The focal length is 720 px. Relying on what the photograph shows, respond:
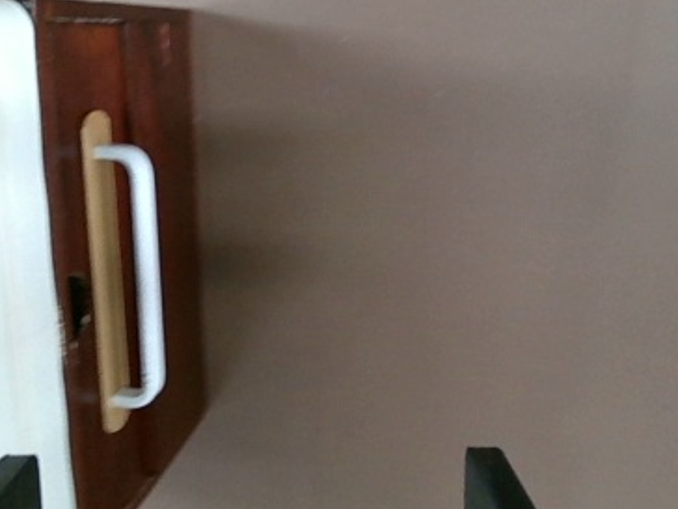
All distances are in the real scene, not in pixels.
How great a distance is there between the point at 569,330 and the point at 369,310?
15.3 cm

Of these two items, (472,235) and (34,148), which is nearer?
(34,148)

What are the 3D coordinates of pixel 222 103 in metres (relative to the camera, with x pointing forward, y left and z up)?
(0.560, 0.092, 0.119)

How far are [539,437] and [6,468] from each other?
518 millimetres

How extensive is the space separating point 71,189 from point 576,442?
42.9 cm

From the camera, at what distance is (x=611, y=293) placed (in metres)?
0.55

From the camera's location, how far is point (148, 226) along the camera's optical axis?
428mm

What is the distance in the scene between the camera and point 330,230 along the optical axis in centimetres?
57.5

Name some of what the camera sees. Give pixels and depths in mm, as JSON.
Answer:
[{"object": "white loop handle", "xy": [146, 280], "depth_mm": 439}]

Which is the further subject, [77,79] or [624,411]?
[624,411]

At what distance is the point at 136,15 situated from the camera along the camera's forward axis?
46.1 cm

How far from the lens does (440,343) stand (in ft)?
1.93

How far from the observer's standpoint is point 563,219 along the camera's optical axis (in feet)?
1.76

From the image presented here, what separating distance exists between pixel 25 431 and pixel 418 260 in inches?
12.15

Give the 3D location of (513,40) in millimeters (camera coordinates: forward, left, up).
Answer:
(503, -122, 151)

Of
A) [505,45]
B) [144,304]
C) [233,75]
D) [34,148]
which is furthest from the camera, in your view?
[233,75]

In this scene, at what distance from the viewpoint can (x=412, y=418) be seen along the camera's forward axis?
612 mm

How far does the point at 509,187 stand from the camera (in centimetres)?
53.7
